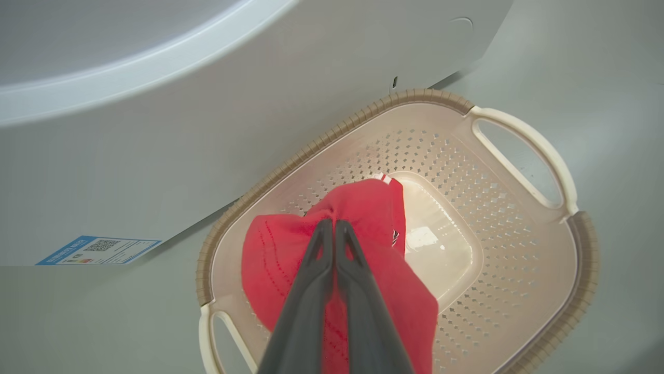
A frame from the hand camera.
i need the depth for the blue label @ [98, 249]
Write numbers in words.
Twenty-eight centimetres
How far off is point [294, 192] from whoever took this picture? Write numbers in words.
Twenty-five centimetres
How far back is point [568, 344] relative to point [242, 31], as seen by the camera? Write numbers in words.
Eleven centimetres
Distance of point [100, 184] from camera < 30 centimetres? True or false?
True
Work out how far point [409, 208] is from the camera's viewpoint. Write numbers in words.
Thirty-one centimetres
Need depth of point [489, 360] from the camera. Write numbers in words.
Eighteen centimetres
